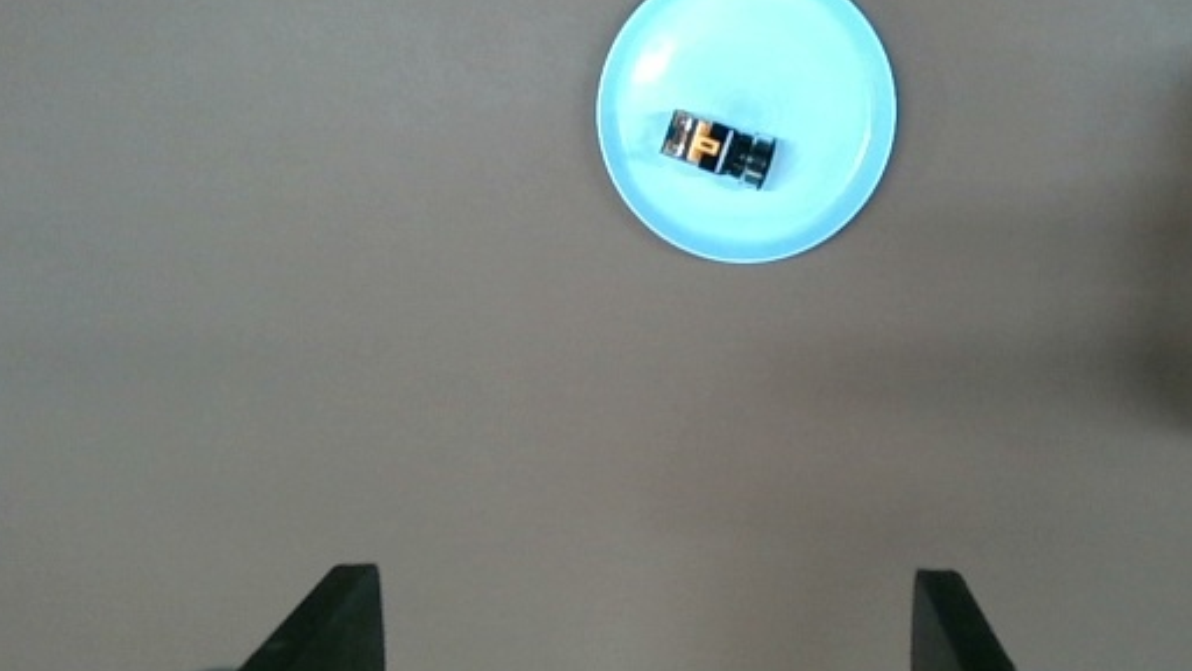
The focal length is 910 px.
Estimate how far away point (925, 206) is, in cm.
58.6
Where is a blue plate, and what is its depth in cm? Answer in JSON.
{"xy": [746, 45], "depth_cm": 57.0}
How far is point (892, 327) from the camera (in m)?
0.60
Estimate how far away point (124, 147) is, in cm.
60.4
